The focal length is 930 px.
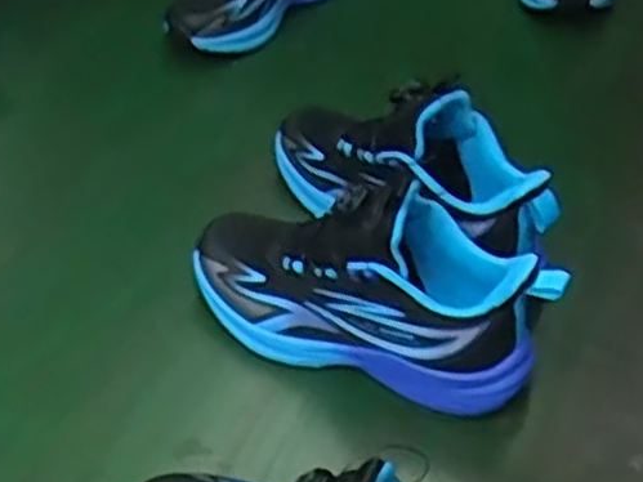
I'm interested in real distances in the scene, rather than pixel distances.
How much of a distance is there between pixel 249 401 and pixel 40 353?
154 mm

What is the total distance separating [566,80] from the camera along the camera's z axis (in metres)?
0.911

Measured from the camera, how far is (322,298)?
59.0 centimetres

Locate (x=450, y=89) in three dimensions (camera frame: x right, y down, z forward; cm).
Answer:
(8.5, -10.0, 62.4)

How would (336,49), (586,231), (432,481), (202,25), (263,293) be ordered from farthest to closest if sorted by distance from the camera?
(336,49) > (202,25) > (586,231) > (263,293) > (432,481)

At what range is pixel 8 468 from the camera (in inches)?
22.65

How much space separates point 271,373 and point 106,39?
50.4 centimetres

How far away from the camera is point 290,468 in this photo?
55.7 cm

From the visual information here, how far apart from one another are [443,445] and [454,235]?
0.133 meters

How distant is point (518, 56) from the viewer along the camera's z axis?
0.962m

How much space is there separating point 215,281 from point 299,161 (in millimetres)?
142

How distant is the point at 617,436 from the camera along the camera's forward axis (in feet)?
1.948

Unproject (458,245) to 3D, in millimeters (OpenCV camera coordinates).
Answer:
(86, 3, 593)

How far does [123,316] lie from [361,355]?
0.603ft

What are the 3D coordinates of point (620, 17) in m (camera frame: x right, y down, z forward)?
(0.307, -0.229, 0.976)

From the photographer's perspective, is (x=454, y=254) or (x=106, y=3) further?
(x=106, y=3)

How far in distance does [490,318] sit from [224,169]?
315 mm

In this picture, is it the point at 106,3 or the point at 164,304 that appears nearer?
the point at 164,304

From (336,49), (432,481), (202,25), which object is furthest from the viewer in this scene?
(336,49)

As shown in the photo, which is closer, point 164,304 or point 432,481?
point 432,481

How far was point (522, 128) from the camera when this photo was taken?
771mm

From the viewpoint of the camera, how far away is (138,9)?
1.059m

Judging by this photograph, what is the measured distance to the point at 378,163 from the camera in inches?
25.45
